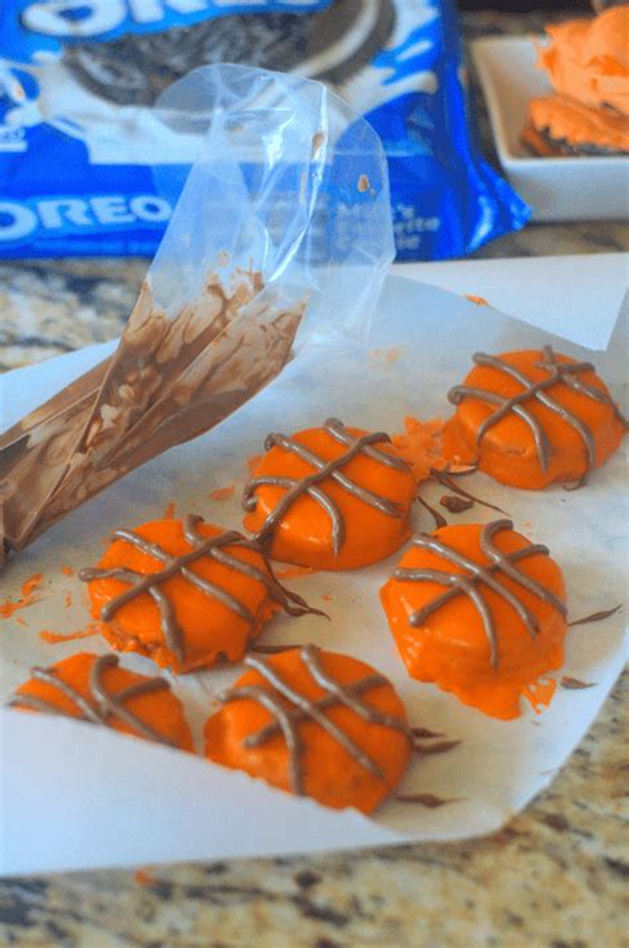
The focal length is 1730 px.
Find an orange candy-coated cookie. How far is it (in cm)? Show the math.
Pixel: (183, 594)
Edge pixels: (80, 575), (303, 602)
Apparent size = sqrt((303 - 80)**2 + (602 - 575)**2) = 225 px
Real size ~ 6.0 cm
Distance = focal length * real size / apparent size = 1730 * 6.0 / 225 = 46.1 cm
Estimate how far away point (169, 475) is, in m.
0.514
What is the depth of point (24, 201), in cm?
57.1
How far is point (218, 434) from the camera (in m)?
0.528
